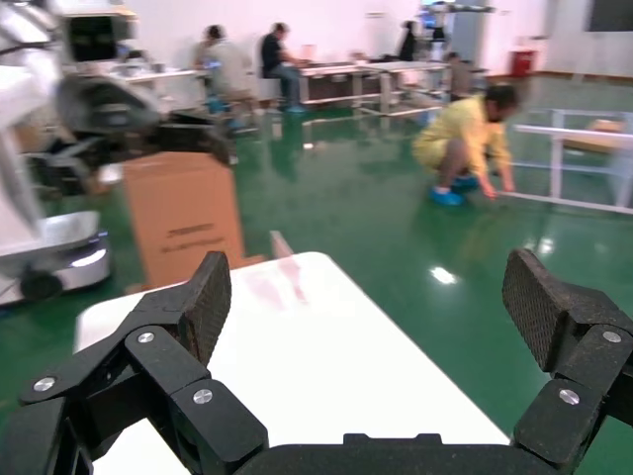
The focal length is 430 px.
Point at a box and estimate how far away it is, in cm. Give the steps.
Location: (177, 182)
Opposite edges: (133, 226), (235, 201)
Apparent size = √((235 - 133)² + (226 - 201)²) = 105 px
Actual size ≈ 34.5 cm
Distance = focal length · actual size / apparent size = 430 · 34.5 / 105 = 141.3 cm
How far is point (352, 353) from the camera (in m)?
0.769
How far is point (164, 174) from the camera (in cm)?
140.0
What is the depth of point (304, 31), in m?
5.647
